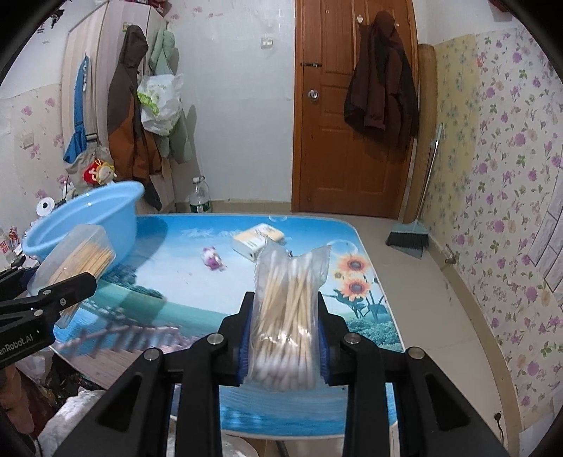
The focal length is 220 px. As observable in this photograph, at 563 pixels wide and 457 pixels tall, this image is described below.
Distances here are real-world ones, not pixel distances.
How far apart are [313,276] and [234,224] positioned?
29.6cm

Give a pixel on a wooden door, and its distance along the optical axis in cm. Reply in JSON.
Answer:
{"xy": [338, 123], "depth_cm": 128.2}

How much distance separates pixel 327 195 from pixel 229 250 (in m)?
1.38

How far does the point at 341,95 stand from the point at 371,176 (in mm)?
640

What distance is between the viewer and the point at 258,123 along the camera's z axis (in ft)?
4.37

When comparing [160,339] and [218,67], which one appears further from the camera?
[218,67]

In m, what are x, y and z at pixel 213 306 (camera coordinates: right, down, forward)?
(-0.076, 0.071, 0.220)

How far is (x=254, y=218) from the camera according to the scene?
404mm

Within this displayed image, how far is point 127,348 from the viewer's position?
0.15 metres

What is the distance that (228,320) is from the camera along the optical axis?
90mm

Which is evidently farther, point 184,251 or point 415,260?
point 415,260

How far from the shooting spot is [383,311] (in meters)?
0.21

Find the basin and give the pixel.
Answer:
(88, 218)

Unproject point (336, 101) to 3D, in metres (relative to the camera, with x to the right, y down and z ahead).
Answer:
(0.369, -0.944, 1.195)

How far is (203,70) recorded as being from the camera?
1.09 meters

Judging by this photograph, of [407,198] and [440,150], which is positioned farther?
[407,198]

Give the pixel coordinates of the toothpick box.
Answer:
[76,257]

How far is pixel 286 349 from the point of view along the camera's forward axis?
0.09 m

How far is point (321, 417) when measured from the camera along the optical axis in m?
0.12

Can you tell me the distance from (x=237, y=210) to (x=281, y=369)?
1661 mm

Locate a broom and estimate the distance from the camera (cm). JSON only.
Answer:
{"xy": [410, 239], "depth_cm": 122.9}
